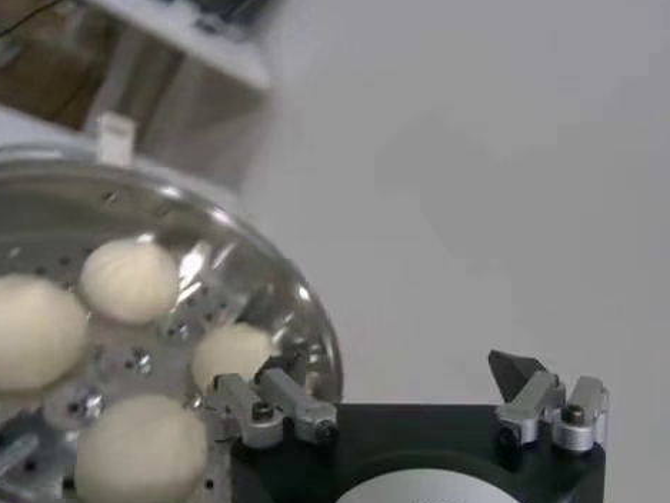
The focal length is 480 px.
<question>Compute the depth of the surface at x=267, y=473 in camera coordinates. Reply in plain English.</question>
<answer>Along the camera's viewing axis, the surface at x=267, y=473 is 13.7 centimetres out.</answer>
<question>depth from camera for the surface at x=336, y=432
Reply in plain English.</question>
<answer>From where the picture was taken, the surface at x=336, y=432 is about 14.6 centimetres away.</answer>
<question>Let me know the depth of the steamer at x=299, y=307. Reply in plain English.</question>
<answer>The distance from the camera to the steamer at x=299, y=307 is 46.4 centimetres.</answer>
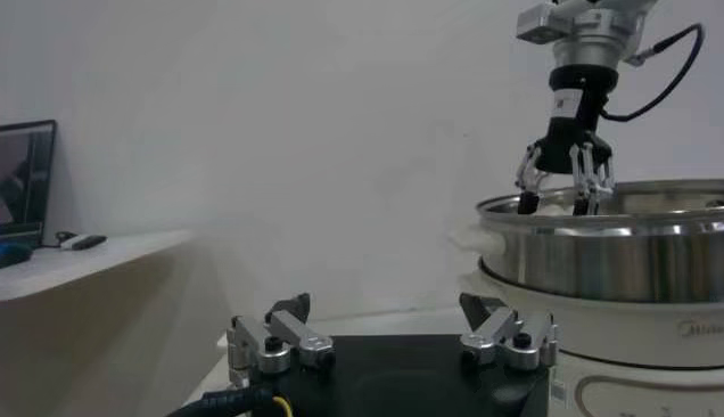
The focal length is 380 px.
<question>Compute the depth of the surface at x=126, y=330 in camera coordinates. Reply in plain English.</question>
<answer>Along the camera's viewing axis, the surface at x=126, y=330 is 76.7 centimetres out.</answer>
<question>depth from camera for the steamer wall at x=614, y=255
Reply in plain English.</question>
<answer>From where the picture was taken, the steamer wall at x=614, y=255 is about 31.4 centimetres away.</answer>
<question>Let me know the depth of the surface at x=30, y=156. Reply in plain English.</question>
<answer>The distance from the camera to the surface at x=30, y=156 is 69.8 centimetres.</answer>
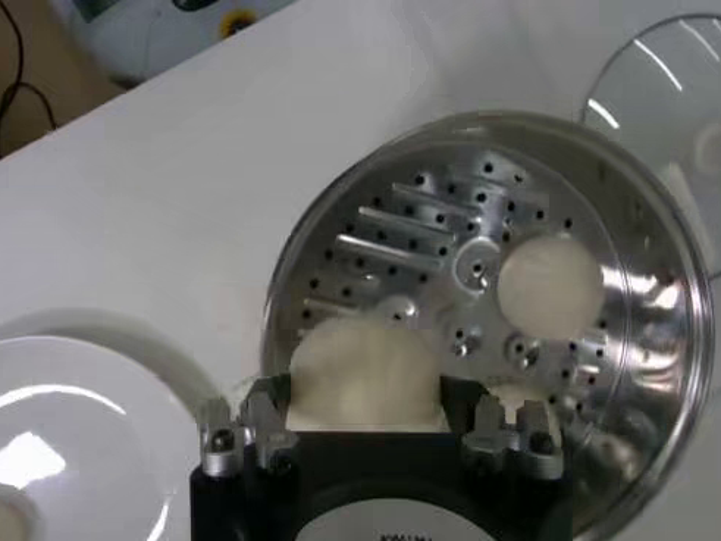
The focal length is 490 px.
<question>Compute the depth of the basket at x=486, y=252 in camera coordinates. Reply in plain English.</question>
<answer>Along the camera's viewing axis, the basket at x=486, y=252 is 37.0 centimetres out.</answer>
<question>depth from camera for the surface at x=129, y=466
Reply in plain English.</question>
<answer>From where the picture was taken, the surface at x=129, y=466 is about 47.1 centimetres away.</answer>
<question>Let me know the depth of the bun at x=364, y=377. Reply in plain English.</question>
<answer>The distance from the camera to the bun at x=364, y=377 is 22.6 centimetres.</answer>
